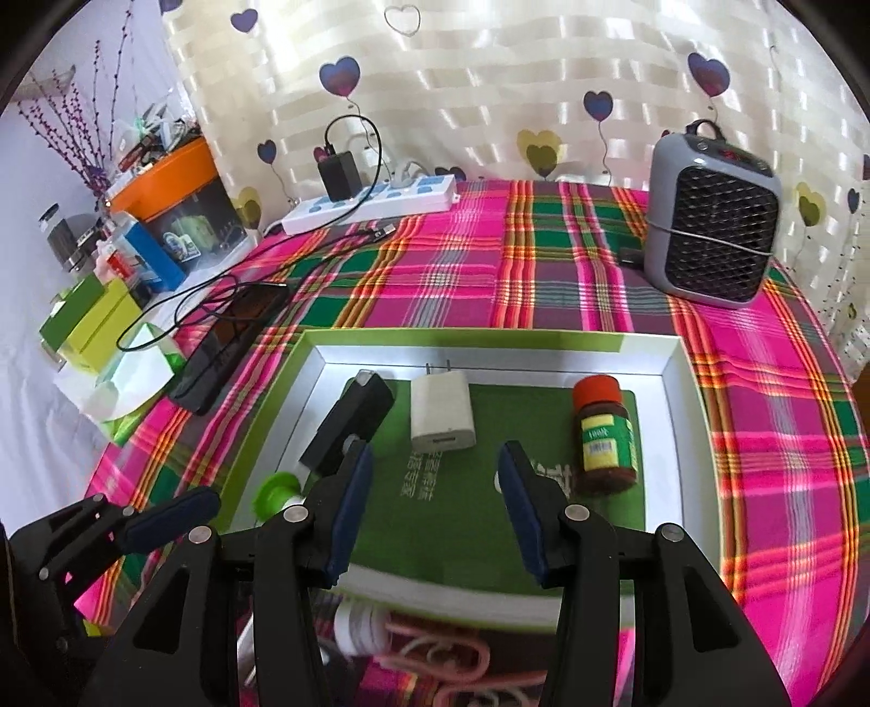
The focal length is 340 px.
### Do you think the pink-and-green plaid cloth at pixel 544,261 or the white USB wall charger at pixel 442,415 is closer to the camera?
the white USB wall charger

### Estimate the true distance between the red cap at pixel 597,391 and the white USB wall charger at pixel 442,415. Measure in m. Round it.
approx. 0.08 m

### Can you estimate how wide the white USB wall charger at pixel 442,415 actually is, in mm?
approx. 32 mm

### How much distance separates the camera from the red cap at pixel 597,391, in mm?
approx. 148 mm

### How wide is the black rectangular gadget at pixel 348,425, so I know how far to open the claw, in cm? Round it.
approx. 3 cm

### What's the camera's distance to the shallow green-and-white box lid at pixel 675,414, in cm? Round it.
approx. 15 cm

